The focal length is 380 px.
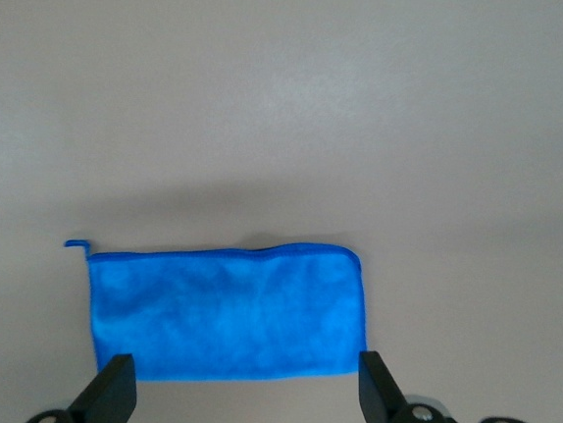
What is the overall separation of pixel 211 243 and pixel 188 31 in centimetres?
19.8

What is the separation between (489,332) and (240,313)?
0.263 meters

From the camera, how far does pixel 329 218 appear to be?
37.5 cm

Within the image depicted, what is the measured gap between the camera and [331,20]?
0.345 meters

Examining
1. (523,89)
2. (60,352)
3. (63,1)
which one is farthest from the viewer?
(60,352)

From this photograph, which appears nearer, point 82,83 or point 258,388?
point 82,83

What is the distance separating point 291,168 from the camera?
0.366 metres

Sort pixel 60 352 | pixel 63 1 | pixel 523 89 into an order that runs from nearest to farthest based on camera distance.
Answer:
pixel 63 1 < pixel 523 89 < pixel 60 352

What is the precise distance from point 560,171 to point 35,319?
548 millimetres

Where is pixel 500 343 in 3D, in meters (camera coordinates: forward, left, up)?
(0.403, -0.233, -0.141)

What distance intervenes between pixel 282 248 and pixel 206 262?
0.245 ft

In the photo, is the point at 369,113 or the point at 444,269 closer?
the point at 369,113

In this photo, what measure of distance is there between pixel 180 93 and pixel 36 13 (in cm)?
14.4

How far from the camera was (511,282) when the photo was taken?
39.2cm

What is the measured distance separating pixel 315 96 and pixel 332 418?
34.0cm

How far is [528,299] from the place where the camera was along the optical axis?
39.6 centimetres

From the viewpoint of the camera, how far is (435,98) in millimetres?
359

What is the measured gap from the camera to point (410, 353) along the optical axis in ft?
1.315

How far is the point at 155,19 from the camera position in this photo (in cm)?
34.0

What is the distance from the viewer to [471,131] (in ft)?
1.199

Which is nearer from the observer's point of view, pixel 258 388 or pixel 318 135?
pixel 318 135

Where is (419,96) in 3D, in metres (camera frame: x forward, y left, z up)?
(0.359, -0.128, 0.107)

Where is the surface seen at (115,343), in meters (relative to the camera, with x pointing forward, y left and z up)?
(0.369, 0.166, -0.131)
